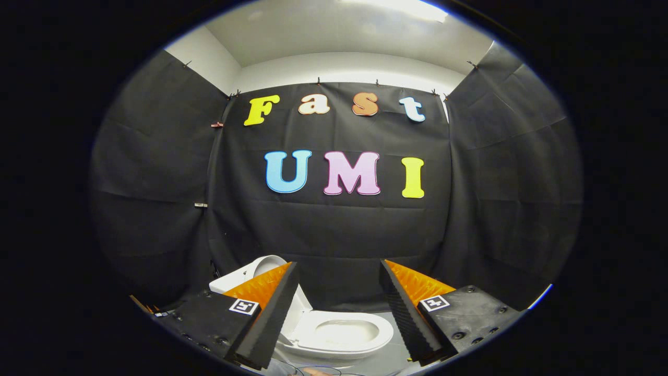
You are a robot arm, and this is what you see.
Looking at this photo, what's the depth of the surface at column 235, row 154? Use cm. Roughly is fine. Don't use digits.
one hundred thirteen centimetres
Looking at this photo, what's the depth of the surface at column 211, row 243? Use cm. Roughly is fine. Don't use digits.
one hundred three centimetres
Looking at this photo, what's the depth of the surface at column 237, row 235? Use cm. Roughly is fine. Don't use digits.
one hundred seven centimetres
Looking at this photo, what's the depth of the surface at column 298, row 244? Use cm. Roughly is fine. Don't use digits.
one hundred four centimetres
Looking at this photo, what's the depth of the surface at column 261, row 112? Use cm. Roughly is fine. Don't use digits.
one hundred twenty-seven centimetres
